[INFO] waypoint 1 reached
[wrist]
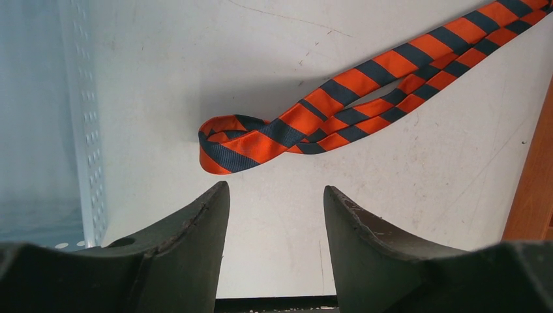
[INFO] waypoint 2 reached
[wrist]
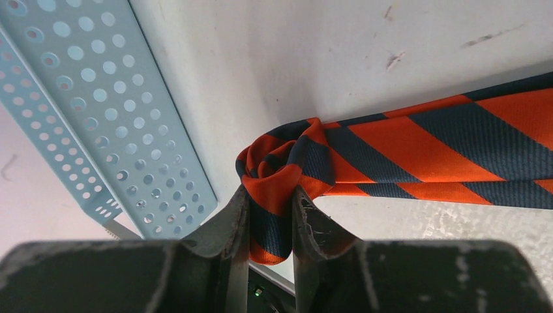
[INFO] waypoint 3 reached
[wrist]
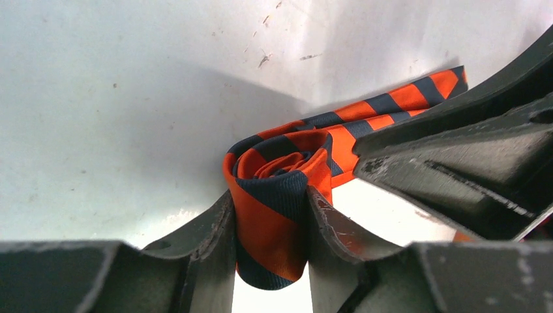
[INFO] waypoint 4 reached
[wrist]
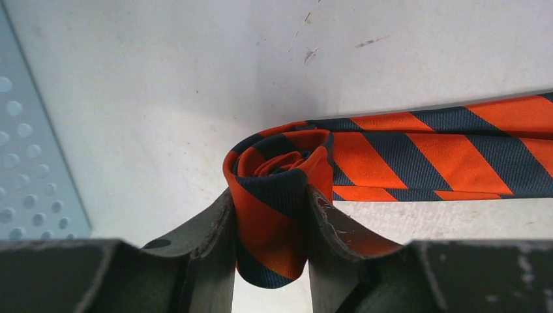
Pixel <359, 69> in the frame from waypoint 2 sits 5.2 inches from the camera.
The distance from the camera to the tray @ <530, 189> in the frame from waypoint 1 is 17.0 inches.
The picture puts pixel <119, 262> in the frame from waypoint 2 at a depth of 1.3 inches.
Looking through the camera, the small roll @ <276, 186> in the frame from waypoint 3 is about 4.3 inches away.
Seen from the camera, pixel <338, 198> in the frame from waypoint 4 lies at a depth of 7.5 inches.
